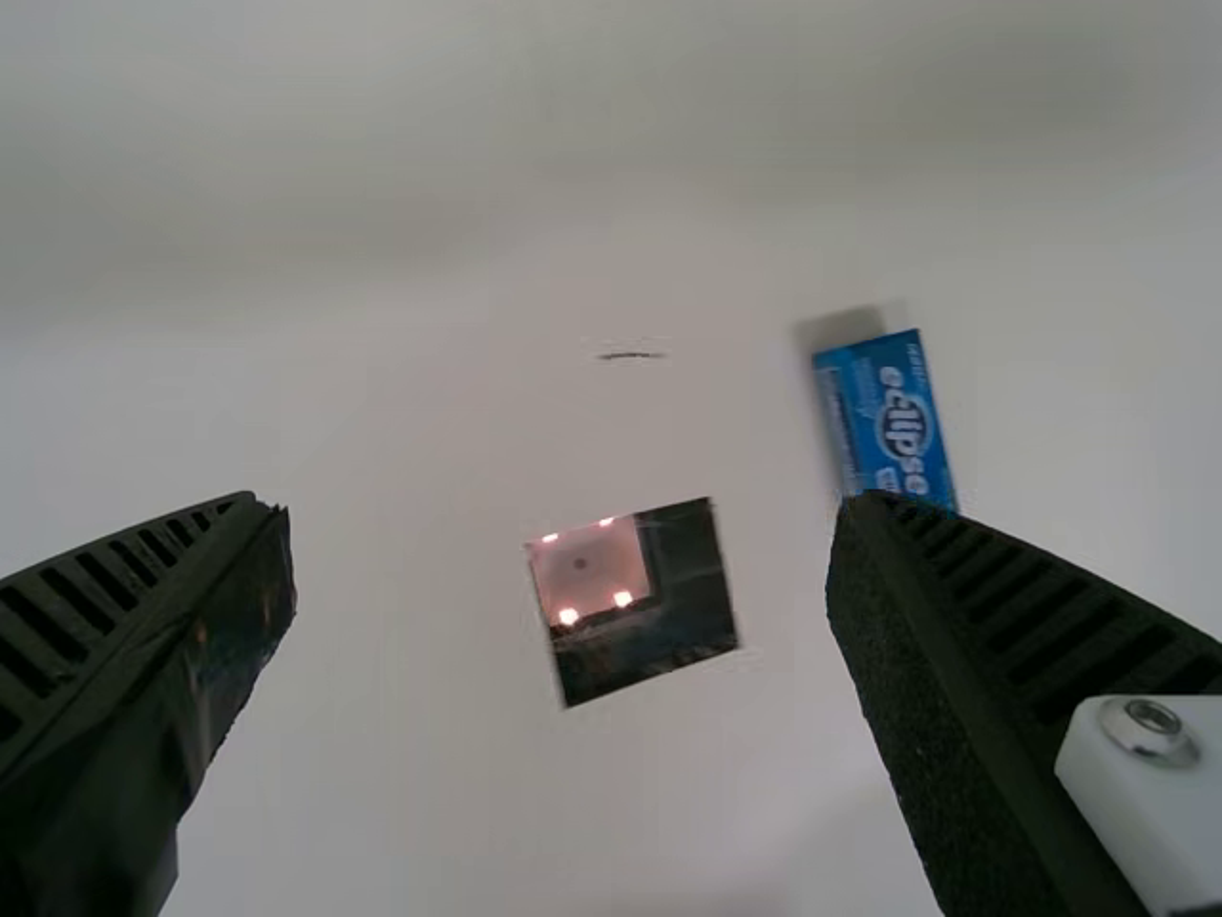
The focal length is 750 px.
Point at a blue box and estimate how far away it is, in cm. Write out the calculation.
Position in the image: (875, 390)
Endpoints: (834, 442), (937, 419)
Apparent span = √((937 − 834)² + (442 − 419)²) = 106 px
Physical span ≈ 3.7 cm
Depth = focal length × physical span / apparent span = 750 × 3.7 / 106 = 26.2 cm
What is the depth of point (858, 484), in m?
0.272
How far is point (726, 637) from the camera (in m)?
0.277
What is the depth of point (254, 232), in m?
0.228
